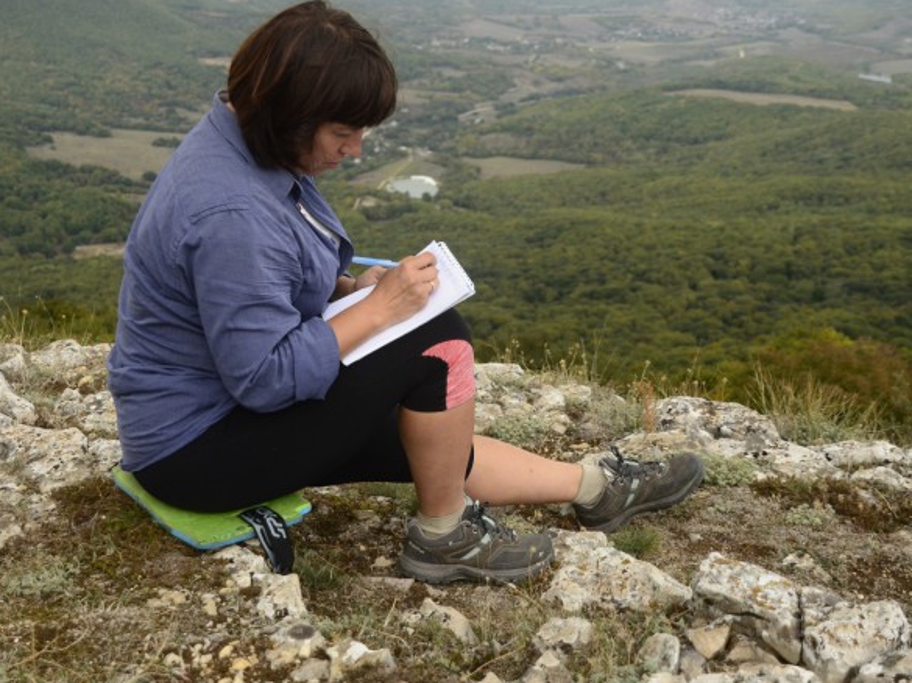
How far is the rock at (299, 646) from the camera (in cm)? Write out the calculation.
Edges: (270, 641), (326, 642)
Real span ≈ 15.7 cm
Span in the image = √((326 - 270)² + (642 - 641)²) = 56 px
Focal length ≈ 840 px
Depth = focal length · real span / span in the image = 840 · 15.7 / 56 = 235.5 cm
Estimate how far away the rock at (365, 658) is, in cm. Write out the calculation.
Edges: (329, 667), (393, 656)
Real span ≈ 18.1 cm
Span in the image = √((393 - 329)² + (667 - 656)²) = 65 px
Depth = focal length · real span / span in the image = 840 · 18.1 / 65 = 233.9 cm
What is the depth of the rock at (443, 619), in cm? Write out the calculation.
Edges: (410, 616), (476, 642)
Real span ≈ 21.8 cm
Span in the image = √((476 - 410)² + (642 - 616)²) = 71 px
Depth = focal length · real span / span in the image = 840 · 21.8 / 71 = 257.9 cm
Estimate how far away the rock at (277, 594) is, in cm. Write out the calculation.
Edges: (254, 607), (306, 607)
Real span ≈ 15.9 cm
Span in the image = 306 - 254 = 52 px
Depth = focal length · real span / span in the image = 840 · 15.9 / 52 = 256.8 cm
